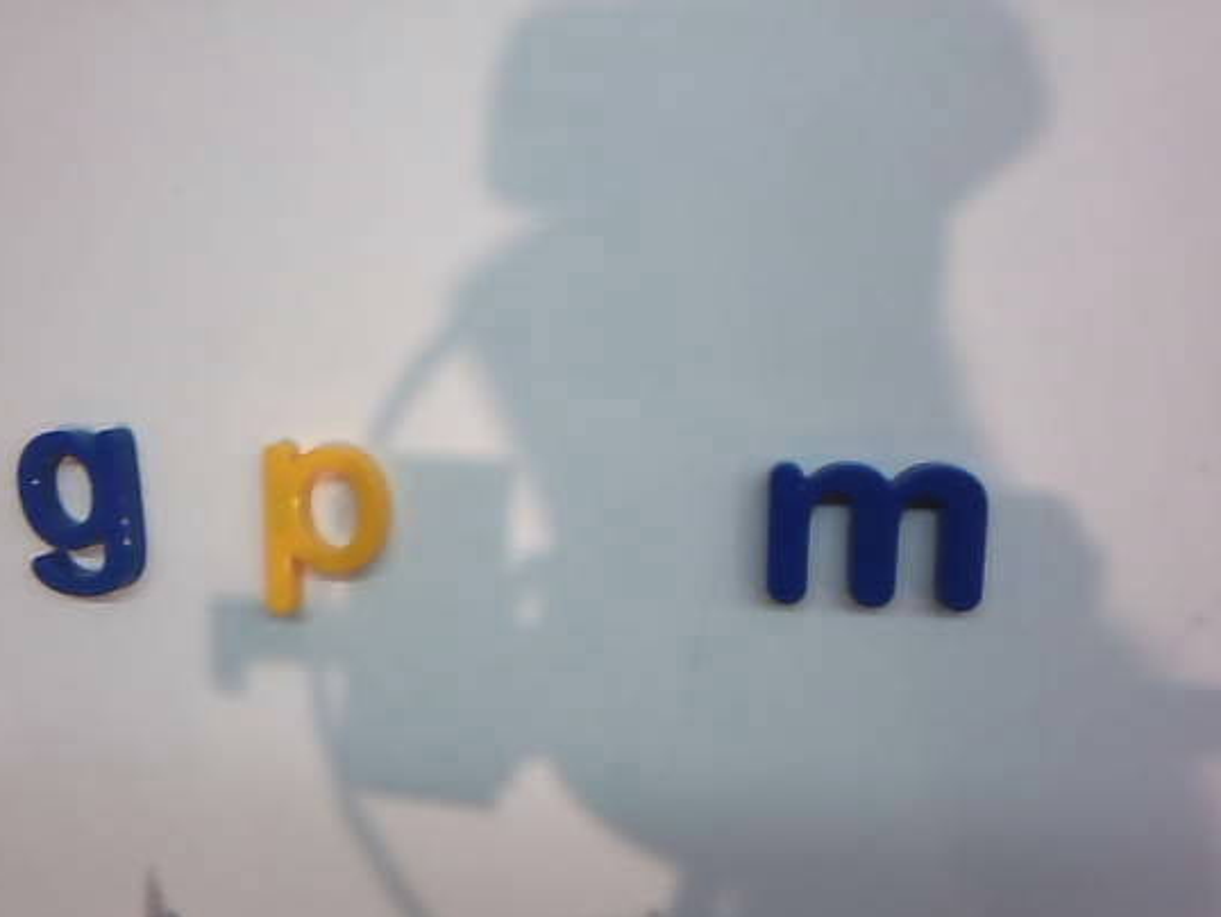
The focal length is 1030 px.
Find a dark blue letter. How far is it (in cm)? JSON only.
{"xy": [114, 527], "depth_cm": 19.7}
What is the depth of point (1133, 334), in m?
0.158
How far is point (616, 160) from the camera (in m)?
0.170
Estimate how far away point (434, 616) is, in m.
0.190
